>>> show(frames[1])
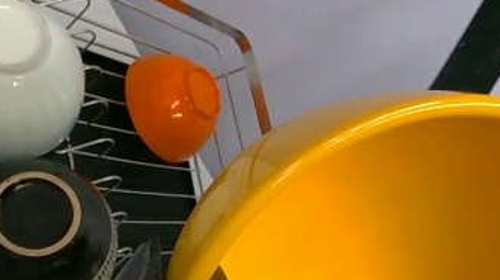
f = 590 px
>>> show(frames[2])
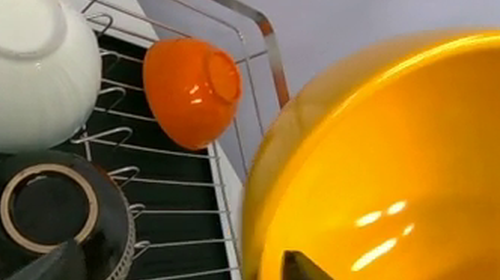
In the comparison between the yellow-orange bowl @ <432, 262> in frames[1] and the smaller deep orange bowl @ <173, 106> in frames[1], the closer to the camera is the yellow-orange bowl.
